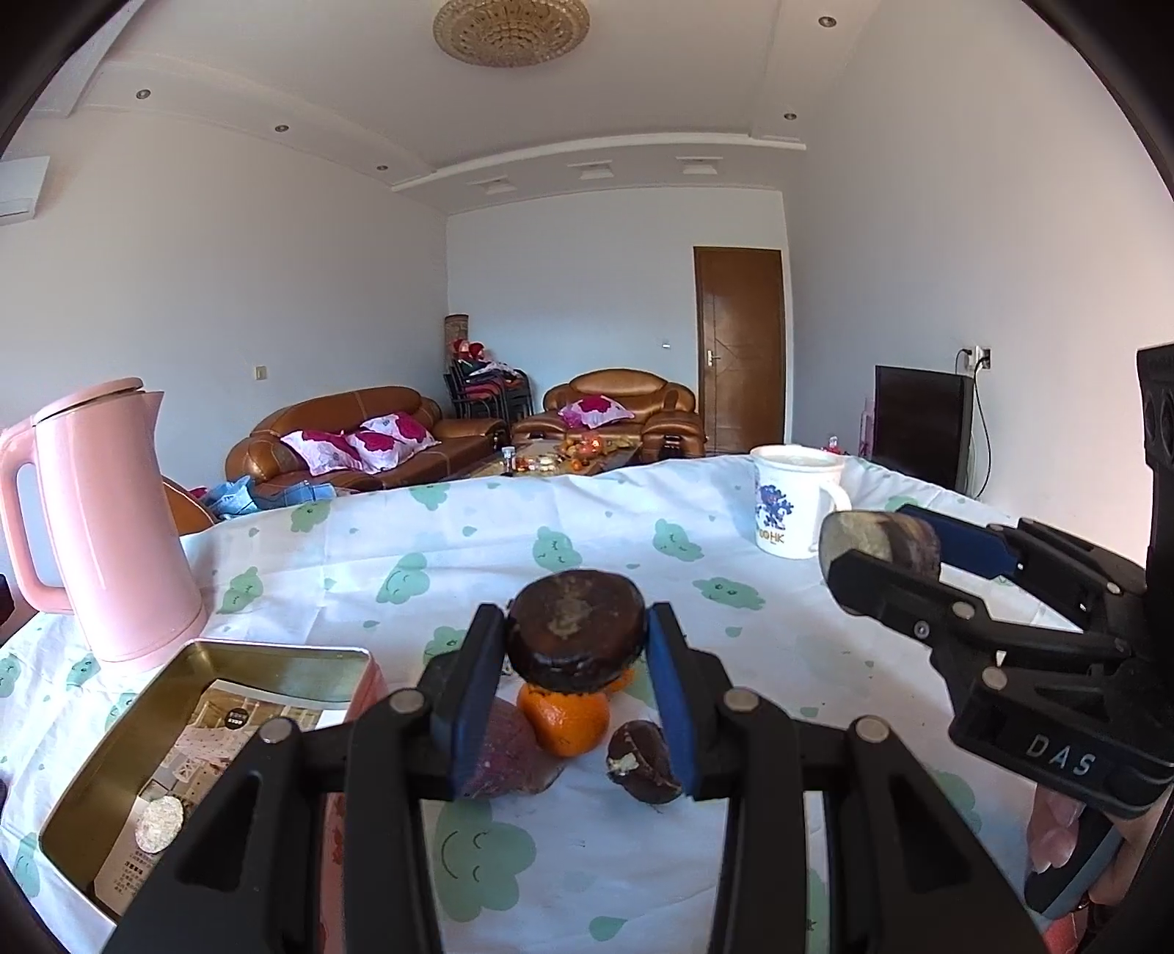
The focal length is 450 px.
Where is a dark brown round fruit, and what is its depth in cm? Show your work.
Location: (577, 627)
Endpoints: (507, 631), (646, 631)
Apparent size = 646 - 507 = 139 px
Real size: about 3.5 cm
Distance from the camera = focal length * real size / apparent size = 450 * 3.5 / 139 = 11.3 cm
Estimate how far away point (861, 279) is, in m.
2.171
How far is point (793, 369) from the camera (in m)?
3.860
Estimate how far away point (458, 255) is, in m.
4.233
